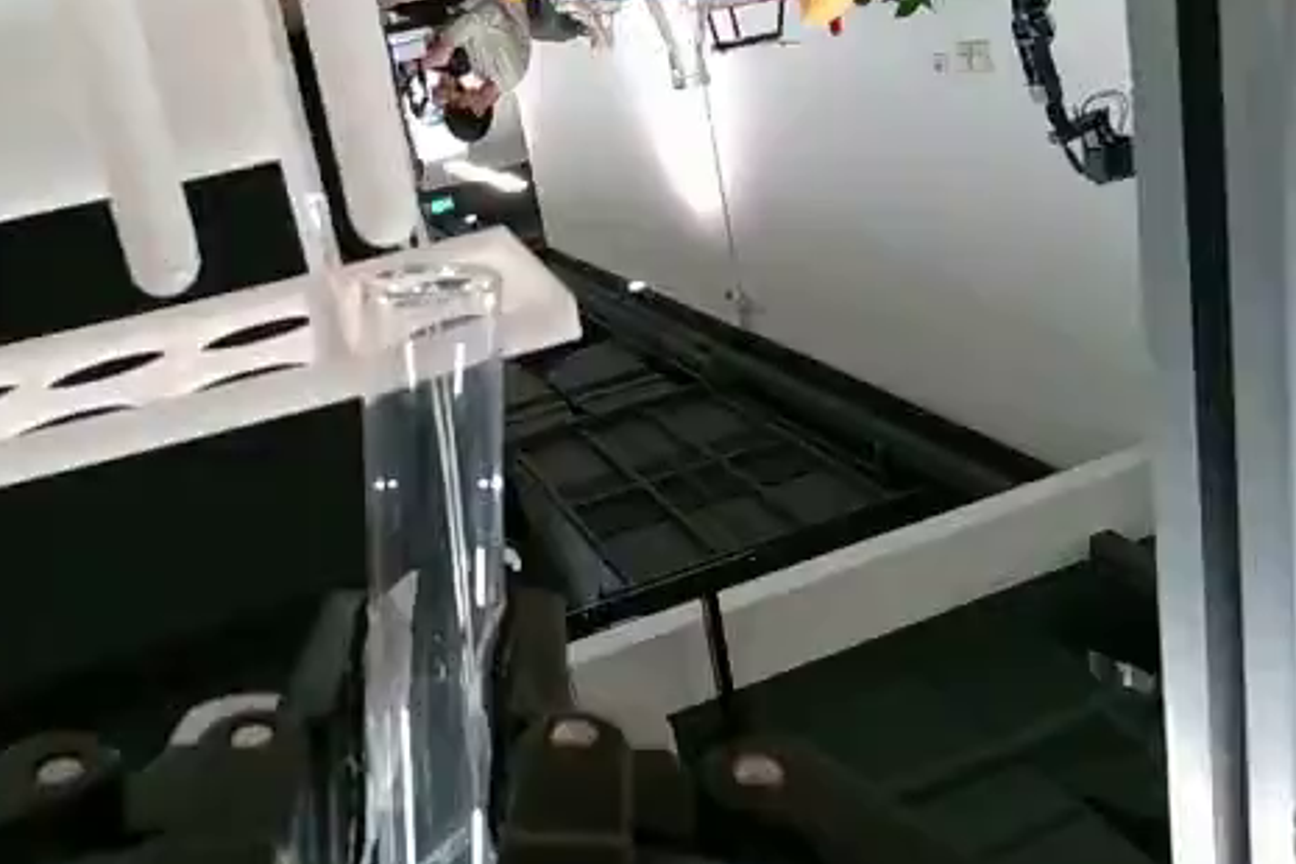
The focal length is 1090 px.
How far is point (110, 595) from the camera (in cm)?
137.5
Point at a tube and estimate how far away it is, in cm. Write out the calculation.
Location: (433, 441)
Edge pixels: (373, 608), (501, 606)
Size in pixels = sqrt((501 - 373)^2 + (608 - 606)^2) = 128 px
True size: about 1.7 cm
Distance from the camera = focal length * true size / size in pixels = 1090 * 1.7 / 128 = 14.5 cm
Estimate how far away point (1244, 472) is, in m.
0.23
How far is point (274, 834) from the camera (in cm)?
9.4
